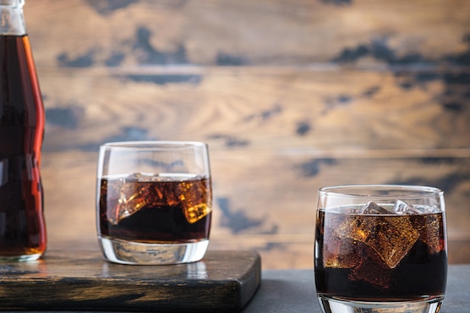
Operator: I'd like the distance from the camera to the amber liquid in bottle at pixel (6, 151). Answer in millimeters.
Robot: 930 millimeters
Operator: depth from camera for the glass rim at pixel (381, 191)
Answer in millimeters.
Robot: 765 millimeters
Operator: Estimate the distance from the camera to the thick glass base at pixel (379, 312). Answer in millimeters.
Robot: 729 millimeters
Operator: Which has more distance from the camera: the glass of cola at pixel (380, 255) or the spot at (138, 150)?
Robot: the spot at (138, 150)
Operator: Distance of the spot at (122, 303) from camera < 330 millimeters?
Robot: no
Operator: Please tell me the depth of the spot at (427, 214) as seen from the camera. Answer in millimeters.
Robot: 732 millimeters
Operator: For this image, determine the depth of the spot at (325, 273). Answer in millimeters.
Robot: 743 millimeters
